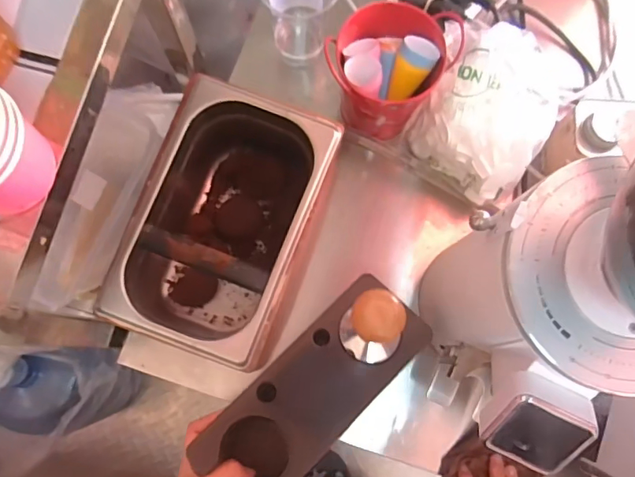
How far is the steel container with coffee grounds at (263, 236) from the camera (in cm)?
52.6
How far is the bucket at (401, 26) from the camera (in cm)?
55.1
